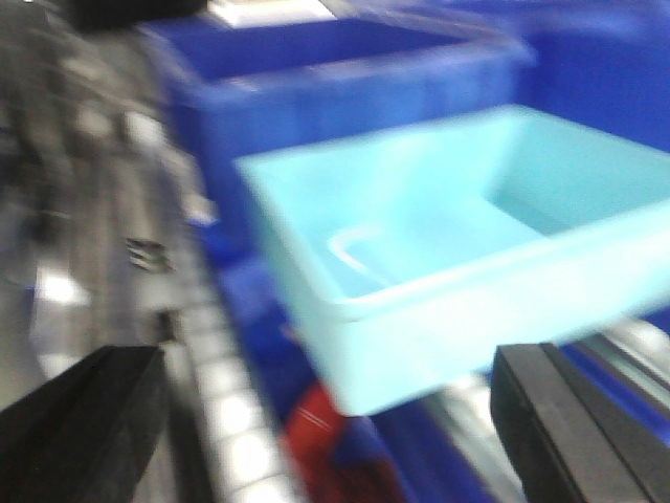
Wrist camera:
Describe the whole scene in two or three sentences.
A light teal, open-topped bin sits at an angle in the middle and right of a blurry view, with darker blue bin-like shapes behind it. Shiny metallic surfaces run down the left side, and something red shows beneath the teal bin. Two dark gripper fingers reach in from the bottom corners.
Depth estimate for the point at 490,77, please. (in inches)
21.9in
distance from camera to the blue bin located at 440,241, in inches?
20.3in
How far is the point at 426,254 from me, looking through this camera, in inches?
19.7in
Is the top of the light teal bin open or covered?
The top of the light teal bin is open.
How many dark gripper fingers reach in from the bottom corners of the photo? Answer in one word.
Two
